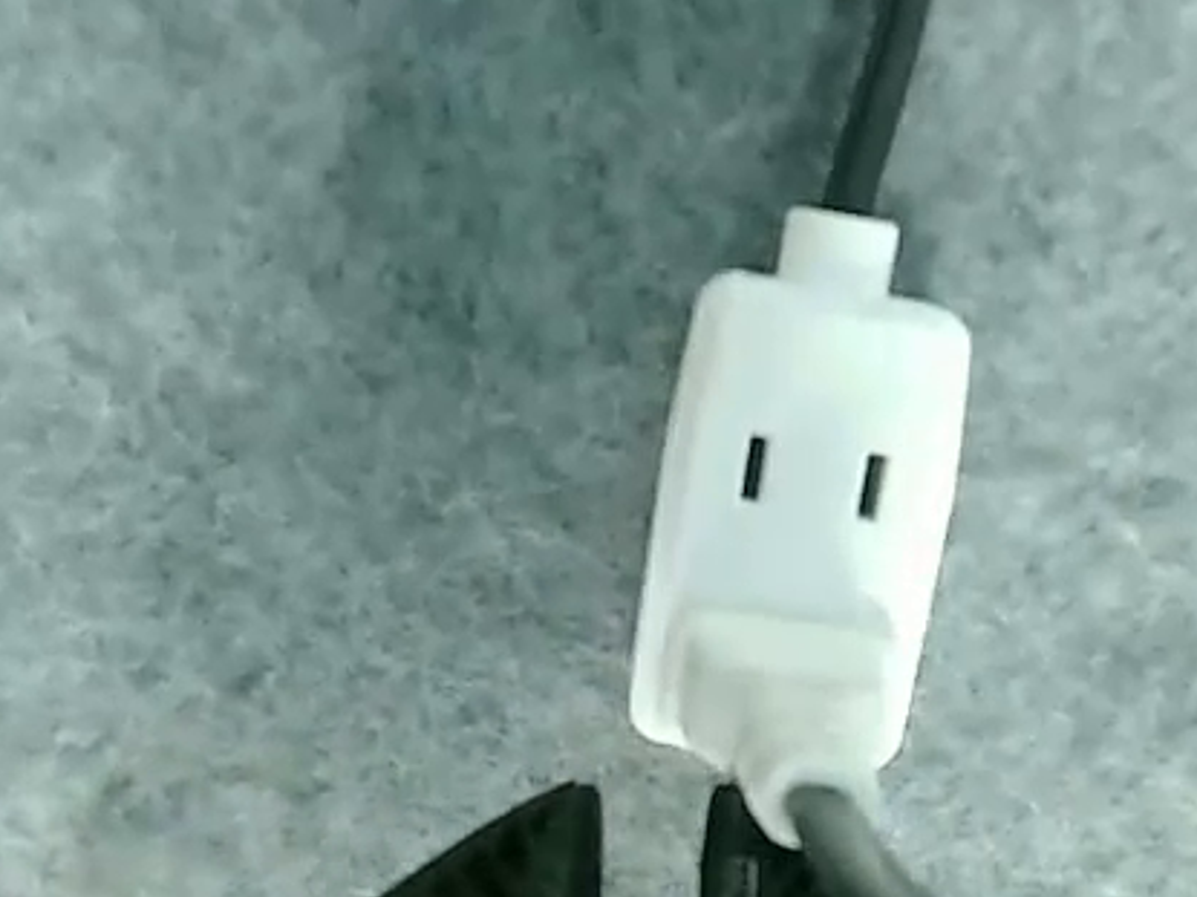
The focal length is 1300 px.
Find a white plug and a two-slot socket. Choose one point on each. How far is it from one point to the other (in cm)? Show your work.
White plug: at (785, 702), depth ≈ 11.5 cm
Two-slot socket: at (800, 488), depth ≈ 12.8 cm
Gap in the image plane ≈ 2.0 cm
Depth gap = 12.8 − 11.5 = 1.3 cm
Distance = √(gap in the image plane² + depth gap²) = √(2.0² + 1.3²) = 2.4 cm
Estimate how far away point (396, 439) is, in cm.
14.6
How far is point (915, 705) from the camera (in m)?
0.152
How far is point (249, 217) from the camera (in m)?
0.140
